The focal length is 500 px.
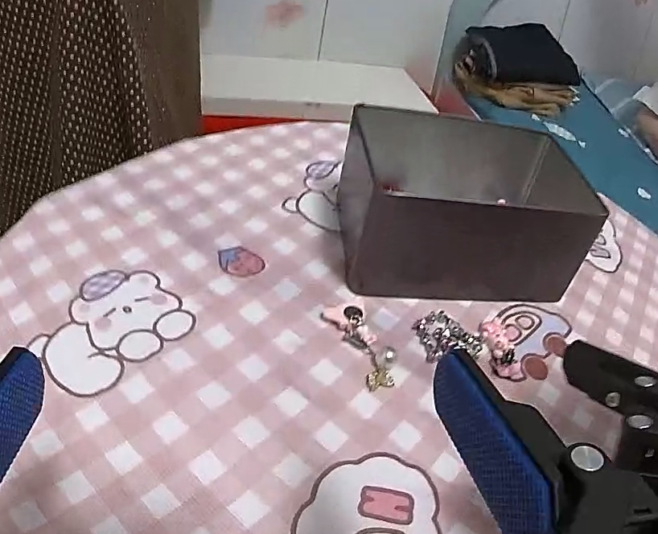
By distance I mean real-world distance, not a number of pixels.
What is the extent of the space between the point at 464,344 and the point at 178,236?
17.2 cm

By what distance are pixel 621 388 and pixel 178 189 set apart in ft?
0.91

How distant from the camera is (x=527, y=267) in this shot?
266mm

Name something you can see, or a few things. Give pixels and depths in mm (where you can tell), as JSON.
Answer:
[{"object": "round pink checked table", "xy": [207, 469], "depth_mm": 184}, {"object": "grey metal box", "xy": [460, 215], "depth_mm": 236}, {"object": "small pink charm", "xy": [500, 340], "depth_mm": 257}, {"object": "pink dangling earring", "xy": [364, 341], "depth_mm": 241}, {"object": "brown dotted cloth", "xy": [30, 34], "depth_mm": 496}, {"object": "silver chain", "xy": [444, 332]}]

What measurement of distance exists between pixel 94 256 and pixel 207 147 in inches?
5.33

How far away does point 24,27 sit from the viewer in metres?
0.49

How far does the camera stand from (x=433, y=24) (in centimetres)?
132.4

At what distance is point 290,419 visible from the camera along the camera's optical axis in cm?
20.9

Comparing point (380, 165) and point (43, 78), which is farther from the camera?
point (43, 78)

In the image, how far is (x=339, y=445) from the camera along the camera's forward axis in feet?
0.67

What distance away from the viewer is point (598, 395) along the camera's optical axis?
155 millimetres

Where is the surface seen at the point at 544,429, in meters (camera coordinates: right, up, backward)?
(0.043, -0.032, -0.086)

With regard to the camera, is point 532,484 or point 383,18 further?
point 383,18

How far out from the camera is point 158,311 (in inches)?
9.32

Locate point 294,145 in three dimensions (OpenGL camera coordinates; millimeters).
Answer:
(-26, 93, -372)

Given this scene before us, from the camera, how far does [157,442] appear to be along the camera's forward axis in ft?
0.61

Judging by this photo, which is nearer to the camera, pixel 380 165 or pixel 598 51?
pixel 380 165

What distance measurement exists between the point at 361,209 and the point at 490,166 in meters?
0.13
